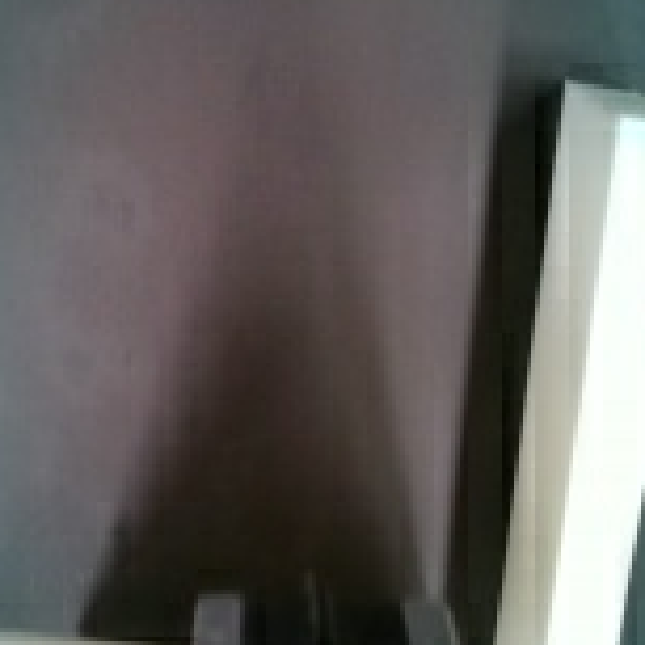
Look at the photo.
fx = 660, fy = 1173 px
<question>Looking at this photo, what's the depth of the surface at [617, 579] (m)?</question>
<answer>0.188</answer>
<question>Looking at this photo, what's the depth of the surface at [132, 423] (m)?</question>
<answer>0.199</answer>
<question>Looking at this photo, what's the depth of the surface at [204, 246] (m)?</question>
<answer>0.190</answer>
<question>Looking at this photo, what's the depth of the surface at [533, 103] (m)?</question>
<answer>0.191</answer>
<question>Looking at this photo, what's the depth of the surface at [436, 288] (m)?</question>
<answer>0.199</answer>
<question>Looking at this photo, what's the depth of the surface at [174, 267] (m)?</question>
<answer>0.190</answer>
